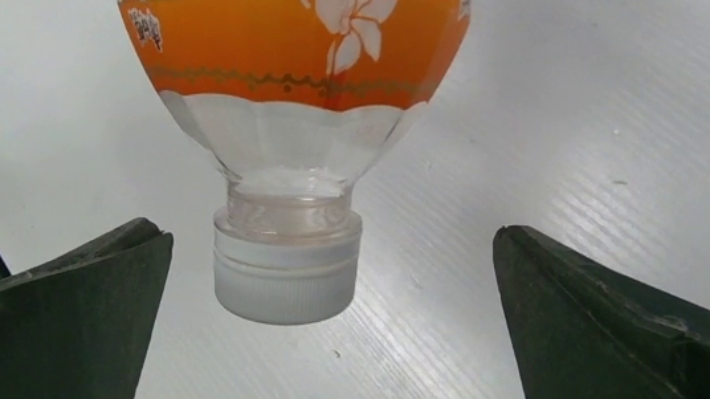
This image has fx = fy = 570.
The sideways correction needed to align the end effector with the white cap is 0.3 inches to the left.
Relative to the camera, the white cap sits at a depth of 4.2 inches.
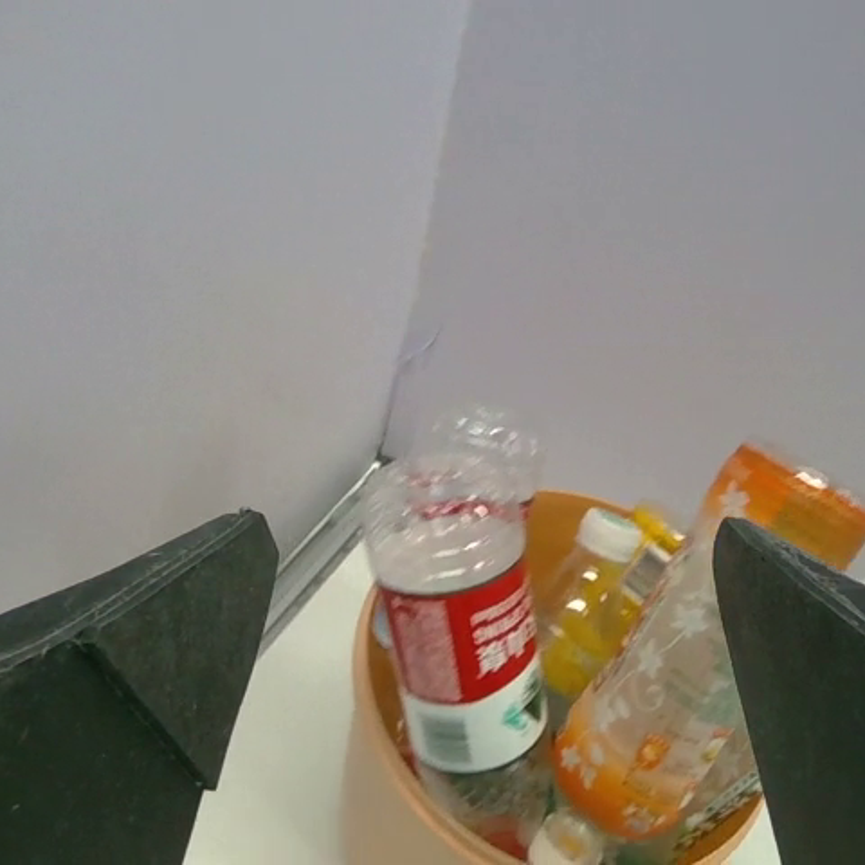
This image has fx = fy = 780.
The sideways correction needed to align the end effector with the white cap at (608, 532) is 2.0 inches to the right.
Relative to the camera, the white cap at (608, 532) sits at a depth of 15.9 inches.
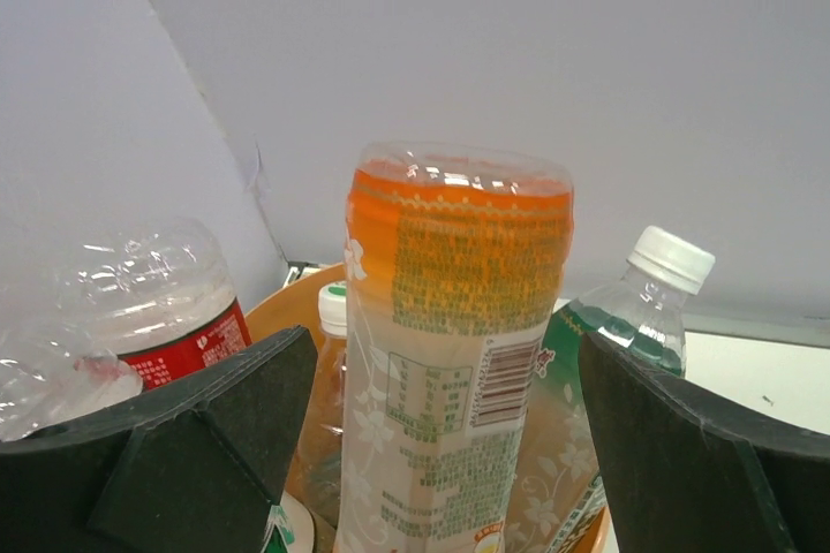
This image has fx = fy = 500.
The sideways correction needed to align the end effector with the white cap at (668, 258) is 3.2 inches to the right.
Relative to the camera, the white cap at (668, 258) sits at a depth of 7.3 inches.
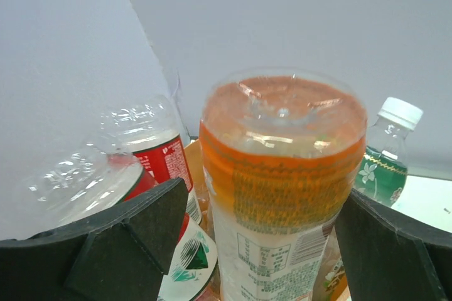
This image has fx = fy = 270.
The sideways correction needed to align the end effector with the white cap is 4.1 inches to the right.
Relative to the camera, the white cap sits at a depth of 8.0 inches.
